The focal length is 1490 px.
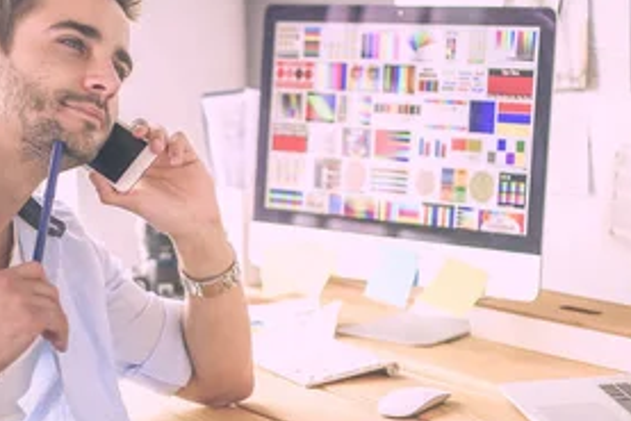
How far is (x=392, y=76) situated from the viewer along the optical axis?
7.59 ft

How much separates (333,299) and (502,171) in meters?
0.48

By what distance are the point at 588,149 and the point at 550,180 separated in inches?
4.3

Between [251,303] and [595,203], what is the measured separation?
60 centimetres

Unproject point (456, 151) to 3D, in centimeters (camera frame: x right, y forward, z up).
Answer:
(21, 225, 9)

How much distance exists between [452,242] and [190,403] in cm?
48

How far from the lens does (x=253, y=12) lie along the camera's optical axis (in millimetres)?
3104

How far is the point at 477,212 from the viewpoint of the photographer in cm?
223

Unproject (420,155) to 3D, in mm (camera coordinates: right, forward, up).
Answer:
(161, 2298, 84)

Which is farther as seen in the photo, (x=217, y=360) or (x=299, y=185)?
(x=299, y=185)

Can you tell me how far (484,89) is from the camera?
222 centimetres

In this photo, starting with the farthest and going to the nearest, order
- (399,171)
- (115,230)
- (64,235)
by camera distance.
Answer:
(115,230)
(399,171)
(64,235)

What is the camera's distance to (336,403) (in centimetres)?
202

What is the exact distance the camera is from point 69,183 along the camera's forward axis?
292 cm

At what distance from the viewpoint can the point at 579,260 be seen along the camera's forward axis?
2472 mm

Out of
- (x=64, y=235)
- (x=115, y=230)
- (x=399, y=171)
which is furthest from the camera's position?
(x=115, y=230)

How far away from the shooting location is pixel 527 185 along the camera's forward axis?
2.18 m

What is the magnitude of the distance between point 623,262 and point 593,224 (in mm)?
87

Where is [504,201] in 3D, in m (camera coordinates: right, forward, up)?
(0.28, 2.20, 0.01)

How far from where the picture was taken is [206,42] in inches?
120

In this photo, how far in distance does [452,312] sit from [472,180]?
200 mm

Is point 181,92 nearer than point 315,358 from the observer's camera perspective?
No

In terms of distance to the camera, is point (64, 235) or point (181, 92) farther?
point (181, 92)
